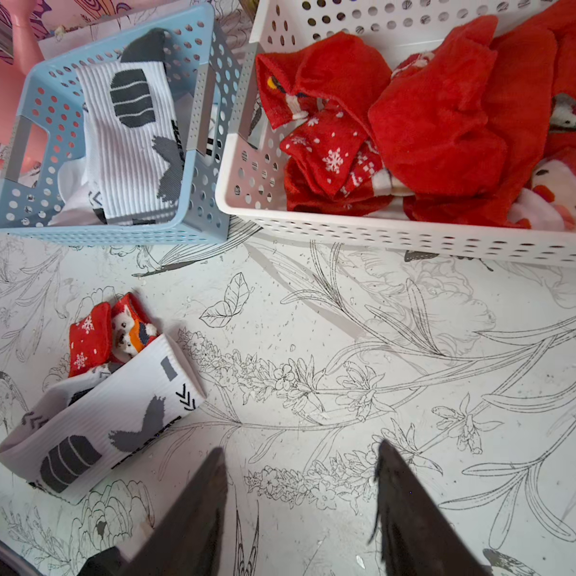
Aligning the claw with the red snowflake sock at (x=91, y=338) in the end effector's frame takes 0.242 m to the left and 0.132 m down.
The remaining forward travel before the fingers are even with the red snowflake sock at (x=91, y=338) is 0.241 m.
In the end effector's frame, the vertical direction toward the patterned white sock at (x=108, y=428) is down.
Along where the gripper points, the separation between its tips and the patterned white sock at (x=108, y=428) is 0.173 m.
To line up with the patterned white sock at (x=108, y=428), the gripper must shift left.
